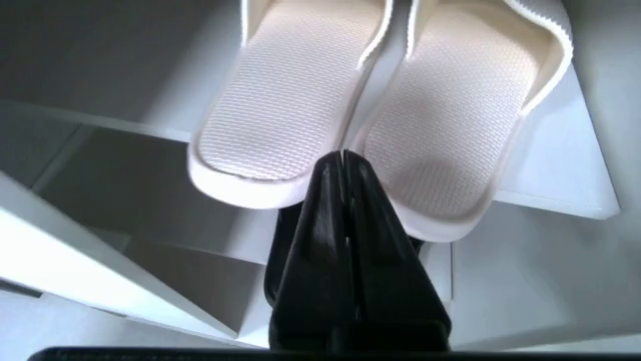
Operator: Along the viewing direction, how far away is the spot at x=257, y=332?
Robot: around 0.576 m
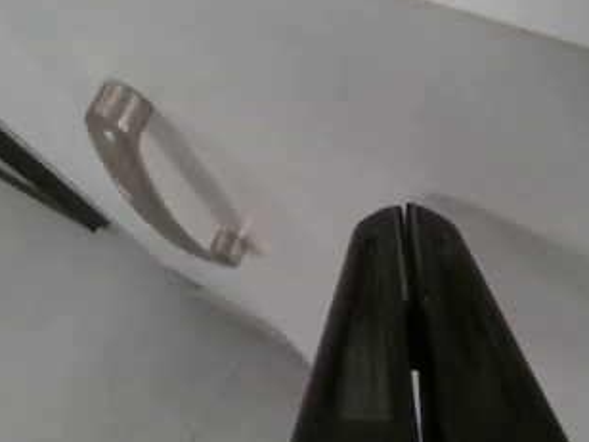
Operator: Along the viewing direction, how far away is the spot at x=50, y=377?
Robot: around 1.042 m
